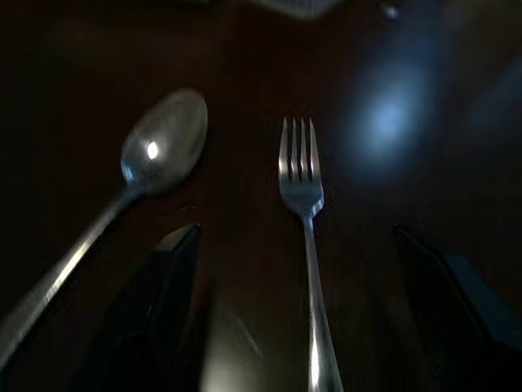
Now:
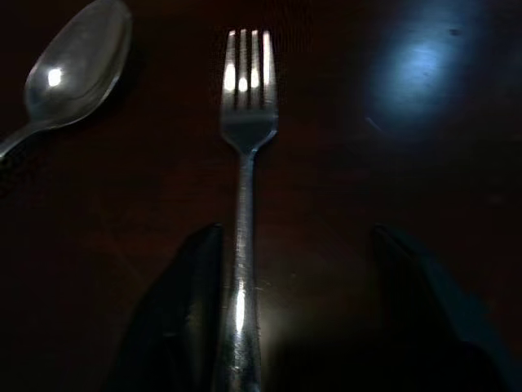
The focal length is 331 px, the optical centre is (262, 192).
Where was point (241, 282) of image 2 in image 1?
[313, 337]
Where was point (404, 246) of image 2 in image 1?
on the gripper
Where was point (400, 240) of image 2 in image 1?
on the gripper
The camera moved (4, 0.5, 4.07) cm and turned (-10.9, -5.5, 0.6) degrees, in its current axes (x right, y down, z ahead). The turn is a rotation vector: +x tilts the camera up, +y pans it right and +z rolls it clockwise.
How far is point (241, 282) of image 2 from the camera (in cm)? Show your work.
Match in image 1: (313, 337)
Lens distortion: small
Corrected for the turn = (313, 337) rotated by (10.9, 5.5, -0.6) degrees = (343, 268)
Disparity in x = 343 - 241 = 102 px
Pixels from centre = 343 - 262 = 81 px
Depth = (focal length * move right - pixels from centre * move ahead) / disparity = (331 * 4 - 81 * 4.07) / 102 = (1324 - 329.67) / 102 = 994.33 / 102 = 9.7 cm
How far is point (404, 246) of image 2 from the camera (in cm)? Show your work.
Match in image 1: it moves with the camera, so can't triangulate
Estimated depth ≈ 8.7 cm
